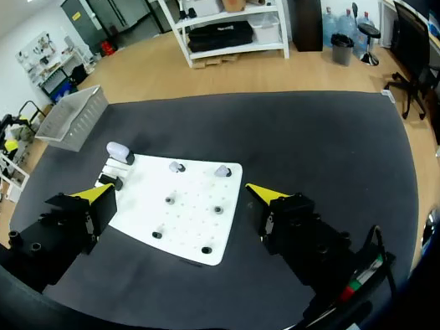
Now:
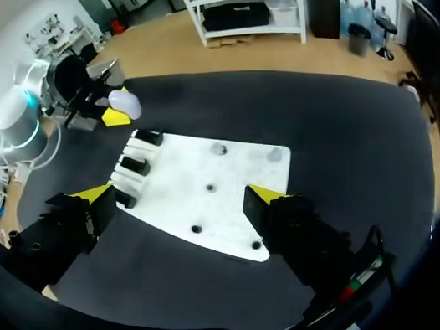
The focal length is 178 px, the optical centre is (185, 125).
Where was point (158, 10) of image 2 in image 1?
[147, 31]
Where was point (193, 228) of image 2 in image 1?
[154, 234]
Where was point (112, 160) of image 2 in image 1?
[93, 178]
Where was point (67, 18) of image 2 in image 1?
[58, 38]
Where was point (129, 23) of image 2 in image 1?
[118, 44]
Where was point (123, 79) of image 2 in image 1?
[106, 105]
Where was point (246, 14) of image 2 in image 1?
[229, 34]
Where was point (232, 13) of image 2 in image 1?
[216, 34]
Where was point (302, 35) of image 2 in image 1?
[285, 51]
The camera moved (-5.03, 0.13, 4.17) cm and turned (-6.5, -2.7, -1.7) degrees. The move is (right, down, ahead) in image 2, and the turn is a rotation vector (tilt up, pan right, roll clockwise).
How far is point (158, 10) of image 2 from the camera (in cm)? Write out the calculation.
Match in image 1: (147, 31)
Lens distortion: too large to triangulate
Depth ≈ 351.4 cm
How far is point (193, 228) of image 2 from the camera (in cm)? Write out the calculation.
Match in image 1: (154, 234)
Lens distortion: too large to triangulate
Depth ≈ 20.4 cm
